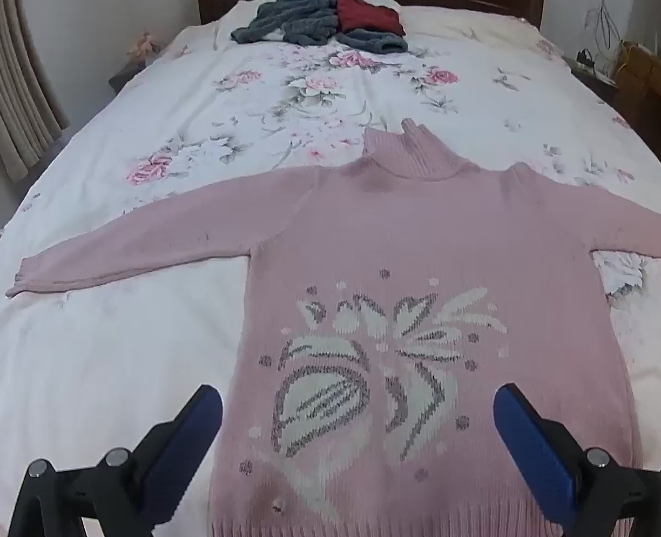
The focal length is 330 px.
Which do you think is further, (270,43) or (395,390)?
(270,43)

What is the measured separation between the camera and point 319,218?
1.397 ft

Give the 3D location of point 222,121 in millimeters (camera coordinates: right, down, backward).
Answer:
(-229, -310, -621)

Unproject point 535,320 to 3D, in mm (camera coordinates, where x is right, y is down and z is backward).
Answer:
(219, 52, -300)

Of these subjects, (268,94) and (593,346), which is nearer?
(593,346)

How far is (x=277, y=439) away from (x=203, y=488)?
8.1cm

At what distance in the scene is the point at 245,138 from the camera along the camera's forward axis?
1.882ft

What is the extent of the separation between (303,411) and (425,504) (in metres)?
0.130

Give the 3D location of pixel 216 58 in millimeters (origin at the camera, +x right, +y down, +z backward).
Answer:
(-385, -697, -883)

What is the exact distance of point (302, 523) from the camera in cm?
20.0

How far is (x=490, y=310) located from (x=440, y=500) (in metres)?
0.199

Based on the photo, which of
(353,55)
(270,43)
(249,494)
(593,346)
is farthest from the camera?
(270,43)

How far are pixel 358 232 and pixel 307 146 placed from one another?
0.736 feet

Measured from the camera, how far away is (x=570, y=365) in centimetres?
26.1

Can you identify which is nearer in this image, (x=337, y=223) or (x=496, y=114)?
(x=337, y=223)

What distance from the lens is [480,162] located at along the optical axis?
1.607ft

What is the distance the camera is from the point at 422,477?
0.720ft

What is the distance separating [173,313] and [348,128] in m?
0.442

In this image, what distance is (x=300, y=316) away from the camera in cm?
32.9

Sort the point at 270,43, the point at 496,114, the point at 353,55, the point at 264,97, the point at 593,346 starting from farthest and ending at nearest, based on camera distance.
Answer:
the point at 270,43 → the point at 353,55 → the point at 264,97 → the point at 496,114 → the point at 593,346

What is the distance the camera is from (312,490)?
0.219 metres

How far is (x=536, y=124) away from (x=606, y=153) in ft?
0.586

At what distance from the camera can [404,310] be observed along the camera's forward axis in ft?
1.085
